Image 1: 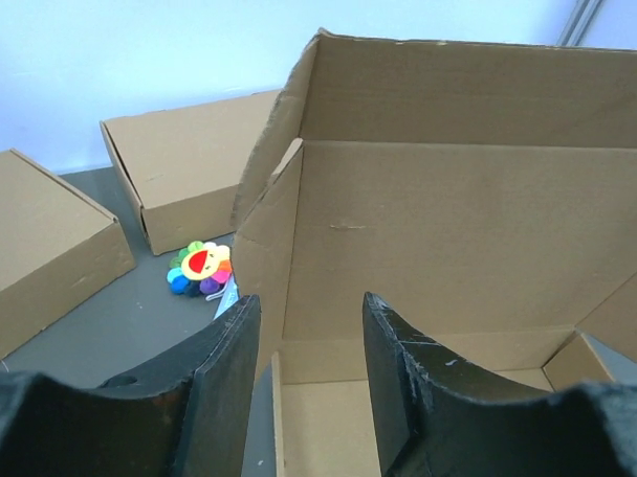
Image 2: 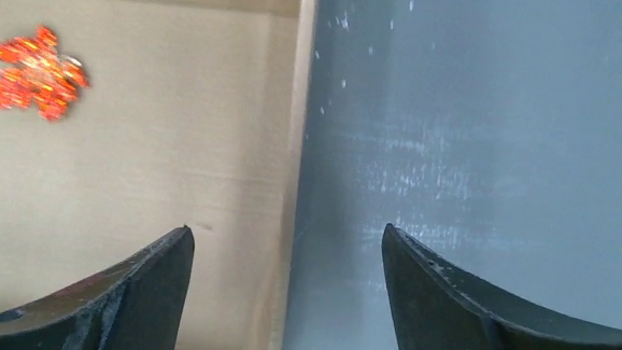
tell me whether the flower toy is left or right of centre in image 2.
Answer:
Left
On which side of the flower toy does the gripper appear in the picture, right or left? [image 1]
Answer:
Right
